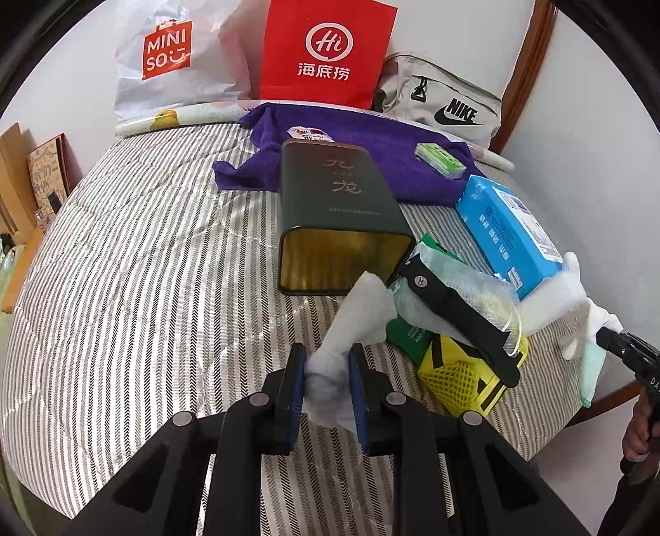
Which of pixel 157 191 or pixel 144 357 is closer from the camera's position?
pixel 144 357

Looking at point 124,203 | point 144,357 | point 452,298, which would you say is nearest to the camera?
point 144,357

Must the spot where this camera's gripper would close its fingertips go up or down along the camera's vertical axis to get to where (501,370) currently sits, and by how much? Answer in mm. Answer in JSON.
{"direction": "down", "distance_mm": 27}

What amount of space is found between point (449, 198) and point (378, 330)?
0.229m

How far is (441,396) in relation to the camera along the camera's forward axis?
0.462ft

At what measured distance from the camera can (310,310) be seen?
170 mm

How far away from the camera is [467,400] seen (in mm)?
127

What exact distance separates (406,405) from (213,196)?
0.782 ft

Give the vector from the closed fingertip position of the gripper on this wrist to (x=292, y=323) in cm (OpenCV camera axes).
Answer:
(-2.2, -1.1, 3.2)

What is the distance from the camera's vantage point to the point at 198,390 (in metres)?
0.126

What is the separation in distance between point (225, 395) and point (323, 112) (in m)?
0.405

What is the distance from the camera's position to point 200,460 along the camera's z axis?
5.8 centimetres

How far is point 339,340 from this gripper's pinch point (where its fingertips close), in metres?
0.019

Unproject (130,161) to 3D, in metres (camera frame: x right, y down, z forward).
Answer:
(-0.273, -0.175, 0.244)

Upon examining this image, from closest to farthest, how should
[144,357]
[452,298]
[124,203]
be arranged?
[144,357] → [452,298] → [124,203]

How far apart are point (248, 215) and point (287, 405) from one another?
0.179 meters

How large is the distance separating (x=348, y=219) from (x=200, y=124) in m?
0.374

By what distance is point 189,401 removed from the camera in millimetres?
121

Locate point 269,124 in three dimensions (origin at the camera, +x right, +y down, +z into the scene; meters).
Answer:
(-0.069, -0.201, 0.262)

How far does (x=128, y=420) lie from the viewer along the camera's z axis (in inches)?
4.00

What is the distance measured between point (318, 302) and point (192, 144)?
296 mm

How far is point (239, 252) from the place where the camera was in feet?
0.619

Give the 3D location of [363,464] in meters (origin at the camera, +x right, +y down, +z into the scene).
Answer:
(0.022, 0.103, 0.119)

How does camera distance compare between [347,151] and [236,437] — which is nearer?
[236,437]

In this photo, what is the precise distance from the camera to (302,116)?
331 millimetres

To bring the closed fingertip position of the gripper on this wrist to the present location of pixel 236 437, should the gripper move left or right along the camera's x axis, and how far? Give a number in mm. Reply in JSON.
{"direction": "left", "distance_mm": 25}

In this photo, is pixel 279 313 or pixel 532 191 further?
pixel 532 191
